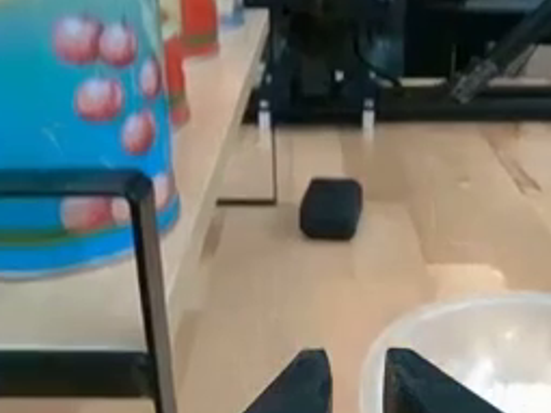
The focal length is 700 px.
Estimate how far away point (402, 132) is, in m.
0.707
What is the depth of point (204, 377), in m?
0.363
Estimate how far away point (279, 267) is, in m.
0.467
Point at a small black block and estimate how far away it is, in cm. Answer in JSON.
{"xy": [331, 204], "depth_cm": 50.3}
